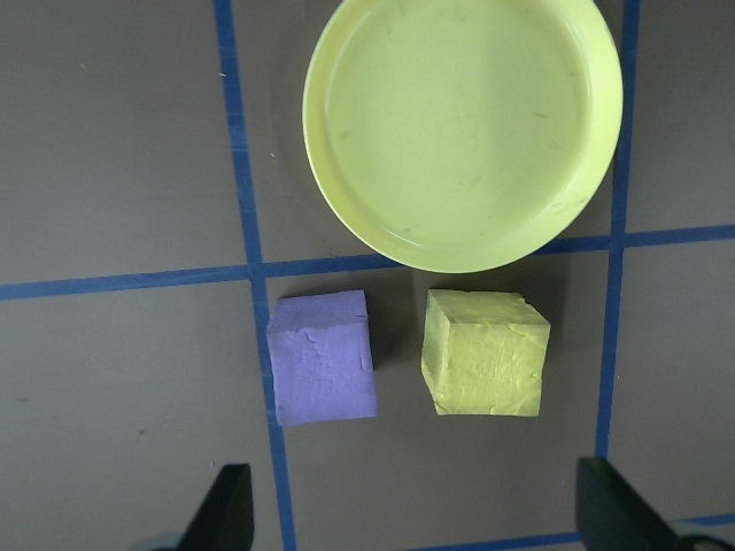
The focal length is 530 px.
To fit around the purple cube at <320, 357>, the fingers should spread 5 cm.
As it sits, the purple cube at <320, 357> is 6 cm tall.
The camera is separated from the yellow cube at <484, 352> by 30 cm.
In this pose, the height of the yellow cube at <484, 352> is 6 cm.
